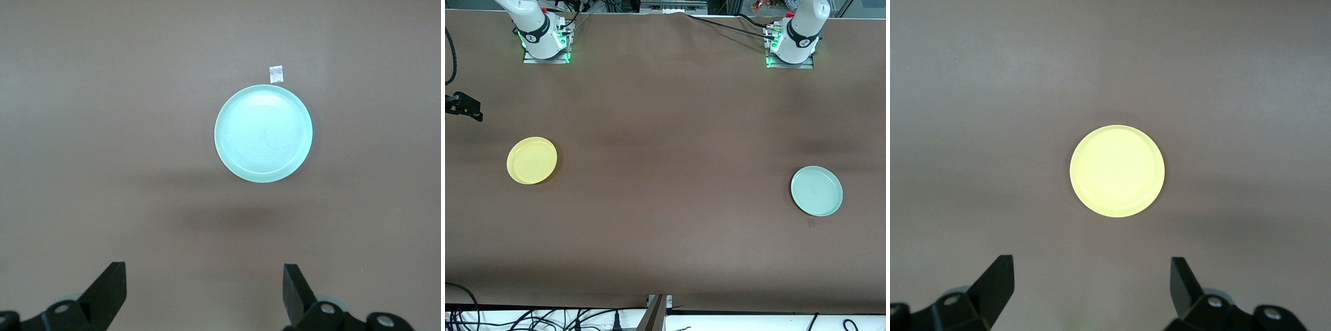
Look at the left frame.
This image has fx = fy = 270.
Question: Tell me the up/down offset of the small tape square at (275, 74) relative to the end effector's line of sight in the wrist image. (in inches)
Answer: 8.2 inches up.

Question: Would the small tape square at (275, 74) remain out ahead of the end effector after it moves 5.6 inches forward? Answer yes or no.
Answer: Yes.

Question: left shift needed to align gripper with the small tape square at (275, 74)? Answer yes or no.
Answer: No.

